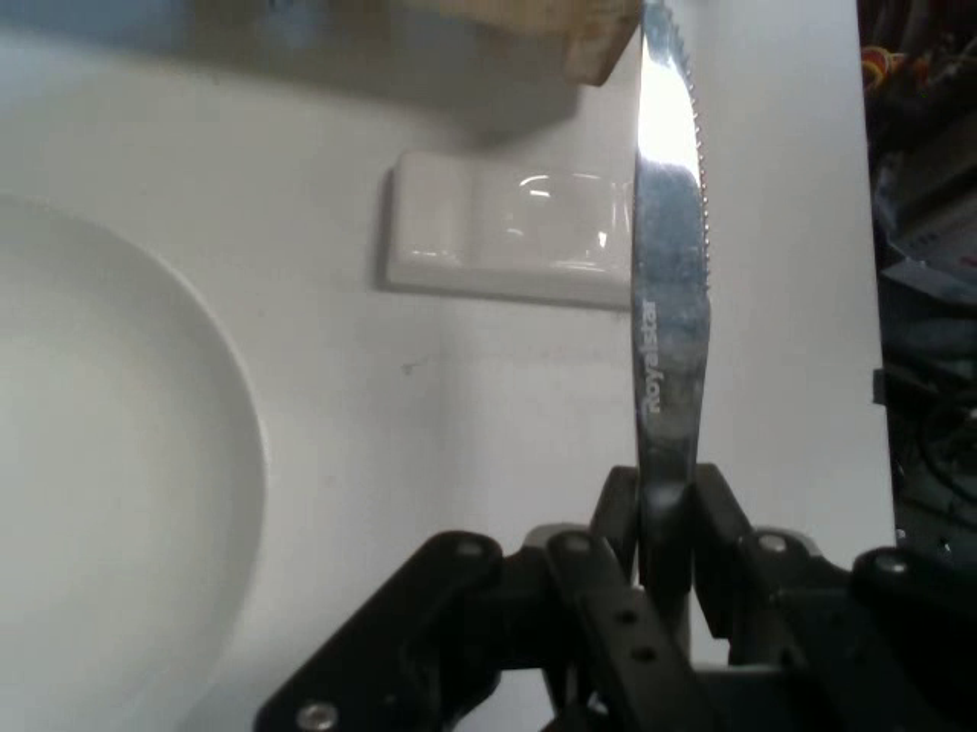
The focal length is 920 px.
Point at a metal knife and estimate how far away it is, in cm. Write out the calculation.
Location: (669, 260)
Opposite edges: (632, 321), (709, 321)
Size in the image = 709 - 632 = 77 px
Actual size ≈ 1.4 cm
Depth = focal length · actual size / size in the image = 920 · 1.4 / 77 = 16.7 cm
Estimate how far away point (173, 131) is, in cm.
31.1
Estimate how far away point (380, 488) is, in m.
0.296
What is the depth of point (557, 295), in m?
0.314
